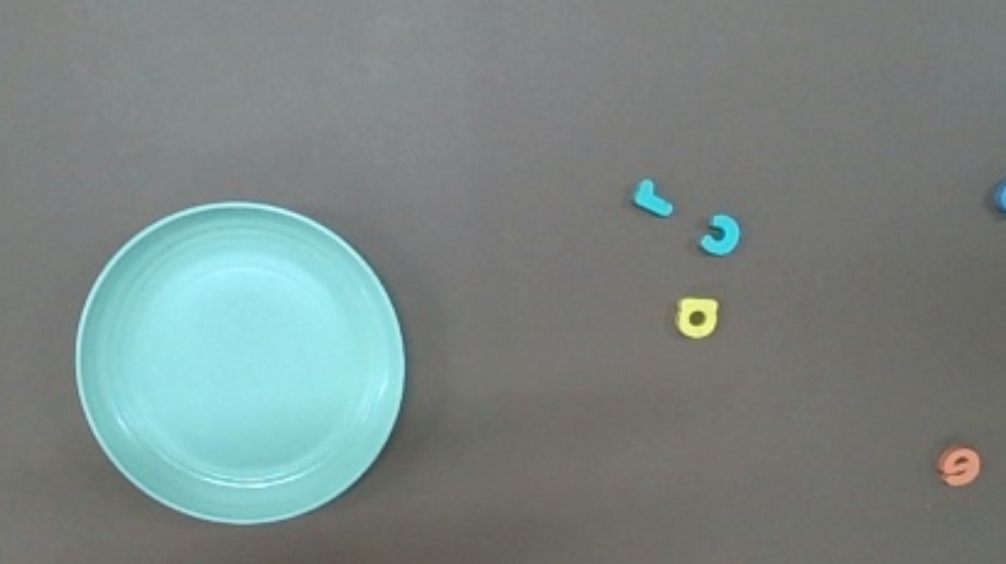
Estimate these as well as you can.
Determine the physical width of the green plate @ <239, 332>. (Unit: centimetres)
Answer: 19.9
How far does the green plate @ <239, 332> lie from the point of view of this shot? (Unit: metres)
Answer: 0.594
